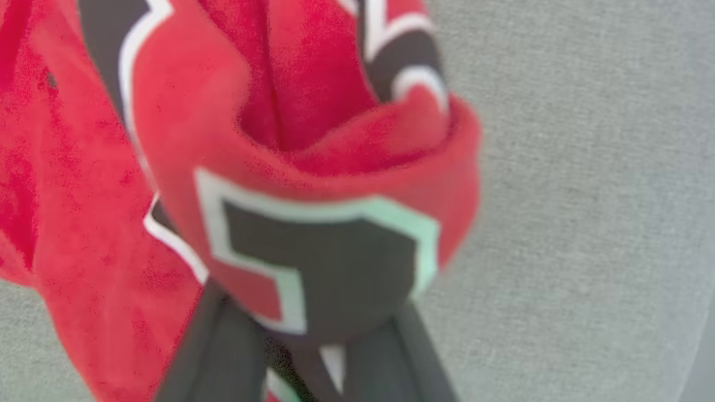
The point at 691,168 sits two hundred sixty-six millimetres from the camera.
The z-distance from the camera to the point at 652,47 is two hundred forty-eight millimetres.
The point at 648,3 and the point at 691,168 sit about eighty-four millimetres from each other.
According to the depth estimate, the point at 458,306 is two hundred forty-seven millimetres from the camera.
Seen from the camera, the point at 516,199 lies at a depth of two hundred forty-four millimetres.
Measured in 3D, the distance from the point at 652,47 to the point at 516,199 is ninety-eight millimetres.
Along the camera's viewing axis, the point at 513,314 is two hundred fifty-six millimetres out.
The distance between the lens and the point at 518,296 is two hundred fifty-five millimetres.
